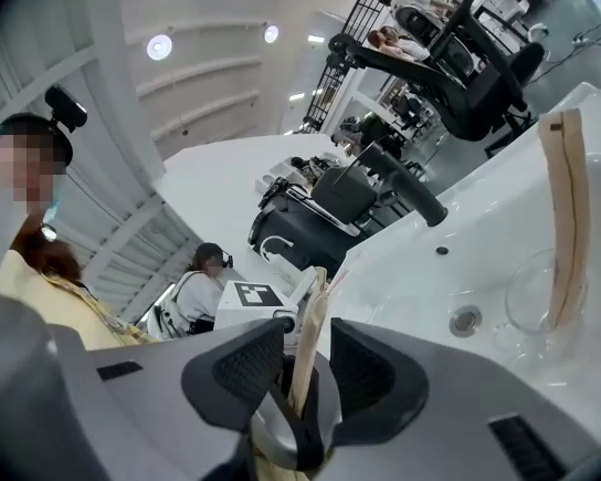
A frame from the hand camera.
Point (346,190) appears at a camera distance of 1.1 m.
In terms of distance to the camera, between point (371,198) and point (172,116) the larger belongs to point (172,116).
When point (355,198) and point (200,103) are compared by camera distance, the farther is point (200,103).
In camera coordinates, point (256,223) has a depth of 1.3 m.
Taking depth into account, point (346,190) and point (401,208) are 0.7 m apart.
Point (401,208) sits 1.4 m from the camera.
